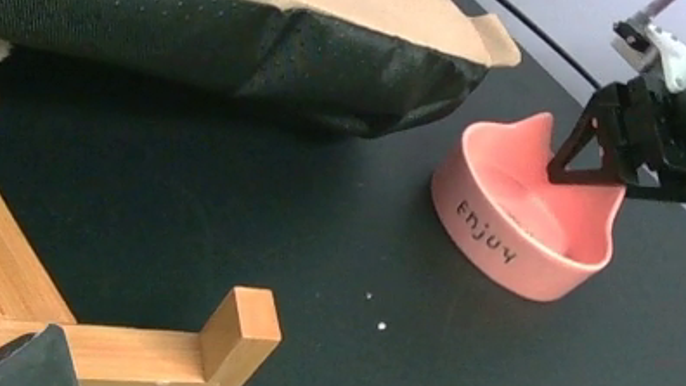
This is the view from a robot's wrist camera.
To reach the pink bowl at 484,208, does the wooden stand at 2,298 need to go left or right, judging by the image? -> right
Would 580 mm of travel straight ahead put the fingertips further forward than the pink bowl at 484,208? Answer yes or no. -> yes
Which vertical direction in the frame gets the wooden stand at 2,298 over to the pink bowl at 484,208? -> up
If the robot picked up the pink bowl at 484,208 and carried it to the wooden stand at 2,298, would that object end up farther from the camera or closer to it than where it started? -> closer
